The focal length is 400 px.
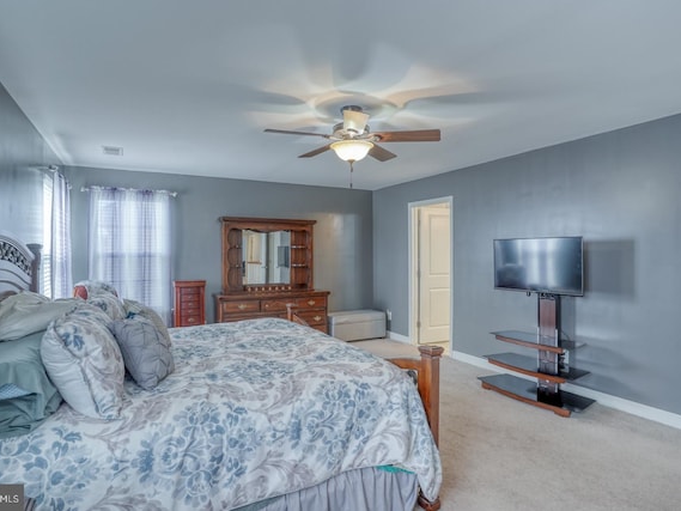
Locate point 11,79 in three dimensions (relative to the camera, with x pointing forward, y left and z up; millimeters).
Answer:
(2280, 1953, 1044)

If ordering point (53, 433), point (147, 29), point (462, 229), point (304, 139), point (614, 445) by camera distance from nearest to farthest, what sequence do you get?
point (53, 433), point (147, 29), point (614, 445), point (304, 139), point (462, 229)

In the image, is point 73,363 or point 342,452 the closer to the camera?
point 73,363

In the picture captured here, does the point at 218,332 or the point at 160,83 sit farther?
the point at 218,332

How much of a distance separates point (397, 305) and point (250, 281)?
7.46 feet

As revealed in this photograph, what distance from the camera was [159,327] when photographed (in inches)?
96.9

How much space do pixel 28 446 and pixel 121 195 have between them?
156 inches

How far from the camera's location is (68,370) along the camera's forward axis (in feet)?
5.02

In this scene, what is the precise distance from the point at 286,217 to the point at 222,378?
4071mm

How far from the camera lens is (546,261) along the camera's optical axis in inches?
146

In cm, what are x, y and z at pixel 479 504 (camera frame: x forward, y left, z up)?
(220, -75, -135)

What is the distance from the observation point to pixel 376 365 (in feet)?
7.20

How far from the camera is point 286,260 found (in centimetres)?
578

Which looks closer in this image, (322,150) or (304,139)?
(322,150)

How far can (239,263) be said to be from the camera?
544 centimetres

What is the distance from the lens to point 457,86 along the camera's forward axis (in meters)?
2.54

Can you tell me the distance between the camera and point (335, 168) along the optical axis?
4.89 m

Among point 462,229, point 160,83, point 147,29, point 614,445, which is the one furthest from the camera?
point 462,229

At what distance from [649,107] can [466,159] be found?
1786 millimetres

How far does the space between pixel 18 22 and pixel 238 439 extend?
2.11 metres

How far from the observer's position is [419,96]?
2661 millimetres

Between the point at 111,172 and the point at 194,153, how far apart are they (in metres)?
1.45

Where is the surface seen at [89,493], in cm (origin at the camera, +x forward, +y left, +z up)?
(141, 91, -87)
